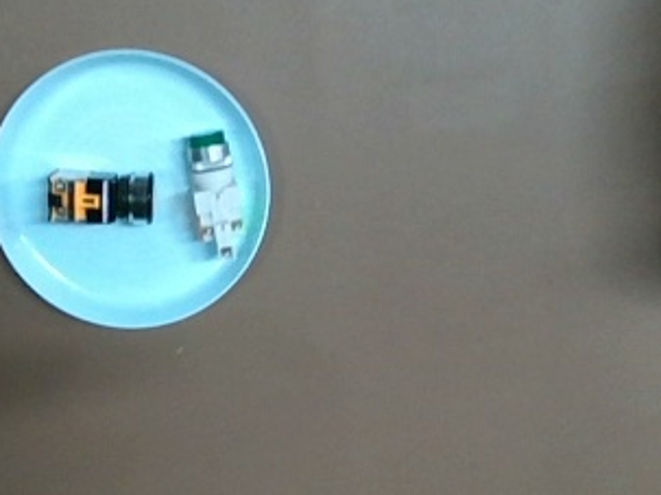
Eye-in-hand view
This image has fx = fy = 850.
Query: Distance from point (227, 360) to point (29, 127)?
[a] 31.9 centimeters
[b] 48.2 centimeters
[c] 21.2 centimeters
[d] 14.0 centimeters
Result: [c]
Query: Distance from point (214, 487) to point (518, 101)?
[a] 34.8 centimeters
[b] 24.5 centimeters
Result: [a]
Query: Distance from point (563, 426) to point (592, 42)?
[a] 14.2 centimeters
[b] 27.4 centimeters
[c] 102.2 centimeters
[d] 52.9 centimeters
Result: [b]
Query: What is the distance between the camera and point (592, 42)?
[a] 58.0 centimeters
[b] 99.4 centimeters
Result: [a]
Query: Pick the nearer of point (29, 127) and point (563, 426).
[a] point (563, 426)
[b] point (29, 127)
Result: [b]
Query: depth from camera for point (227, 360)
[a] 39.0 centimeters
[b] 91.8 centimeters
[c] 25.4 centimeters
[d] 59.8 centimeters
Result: [d]
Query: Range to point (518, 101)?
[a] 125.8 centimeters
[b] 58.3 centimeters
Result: [b]
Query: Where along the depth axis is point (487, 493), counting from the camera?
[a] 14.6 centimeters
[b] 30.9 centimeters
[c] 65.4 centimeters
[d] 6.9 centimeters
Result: [c]
